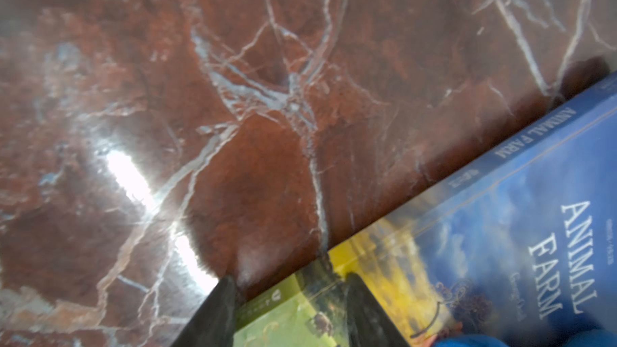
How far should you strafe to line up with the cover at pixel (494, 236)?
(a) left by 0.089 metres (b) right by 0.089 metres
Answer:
b
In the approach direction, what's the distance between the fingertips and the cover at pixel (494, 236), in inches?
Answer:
0.4 inches
